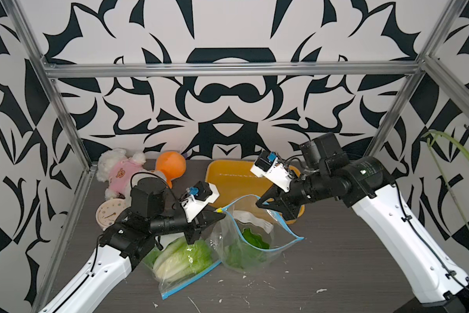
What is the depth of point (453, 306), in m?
0.406
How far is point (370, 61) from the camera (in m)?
0.966
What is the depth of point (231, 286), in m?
0.904
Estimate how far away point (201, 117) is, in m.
1.111
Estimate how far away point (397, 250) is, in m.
0.464
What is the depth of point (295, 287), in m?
0.896
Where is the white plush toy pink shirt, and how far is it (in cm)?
(117, 168), 108.6 cm
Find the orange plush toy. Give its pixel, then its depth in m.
(172, 164), 1.122 m
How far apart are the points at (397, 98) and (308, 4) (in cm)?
48.0
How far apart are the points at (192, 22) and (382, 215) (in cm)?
73.9
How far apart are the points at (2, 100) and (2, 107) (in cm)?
2.4
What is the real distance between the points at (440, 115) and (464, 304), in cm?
66.4
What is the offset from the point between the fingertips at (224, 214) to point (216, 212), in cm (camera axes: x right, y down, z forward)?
-2.0, -0.7, -2.7
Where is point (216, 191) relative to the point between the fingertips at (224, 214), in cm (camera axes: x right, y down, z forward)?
-2.0, -5.4, -8.9
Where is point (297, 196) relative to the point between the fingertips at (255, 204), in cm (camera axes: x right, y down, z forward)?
7.4, -2.0, -9.7
